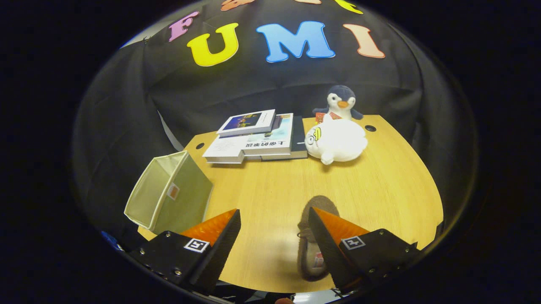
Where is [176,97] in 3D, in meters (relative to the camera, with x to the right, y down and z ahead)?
(-0.661, -0.466, 0.676)

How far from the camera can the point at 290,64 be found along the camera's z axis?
53.2 cm

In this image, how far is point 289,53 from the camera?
0.49 m

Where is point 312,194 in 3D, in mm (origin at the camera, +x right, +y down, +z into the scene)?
(102, 111, 346)

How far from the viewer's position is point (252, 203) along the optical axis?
0.36 m

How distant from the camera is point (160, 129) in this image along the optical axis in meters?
0.80

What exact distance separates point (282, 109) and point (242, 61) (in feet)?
1.29

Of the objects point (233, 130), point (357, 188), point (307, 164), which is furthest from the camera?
point (233, 130)

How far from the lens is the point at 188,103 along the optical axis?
721mm

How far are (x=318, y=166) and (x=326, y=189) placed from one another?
9.1cm

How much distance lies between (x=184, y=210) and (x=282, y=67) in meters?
0.78

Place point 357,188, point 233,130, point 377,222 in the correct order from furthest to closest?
point 233,130
point 357,188
point 377,222

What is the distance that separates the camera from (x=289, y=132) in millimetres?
469

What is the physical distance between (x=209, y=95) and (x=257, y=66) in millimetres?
348

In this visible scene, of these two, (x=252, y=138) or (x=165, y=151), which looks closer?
(x=252, y=138)

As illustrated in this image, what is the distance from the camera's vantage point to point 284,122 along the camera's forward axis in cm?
53.3

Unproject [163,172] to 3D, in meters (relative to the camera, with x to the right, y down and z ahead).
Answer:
(-0.408, 0.064, 0.390)

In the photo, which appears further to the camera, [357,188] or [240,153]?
[240,153]

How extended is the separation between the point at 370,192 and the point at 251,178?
35.7 centimetres

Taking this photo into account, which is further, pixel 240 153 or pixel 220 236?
pixel 240 153

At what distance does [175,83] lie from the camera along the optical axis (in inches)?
23.58

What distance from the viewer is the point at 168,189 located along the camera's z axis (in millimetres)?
244

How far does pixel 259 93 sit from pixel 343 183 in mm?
646
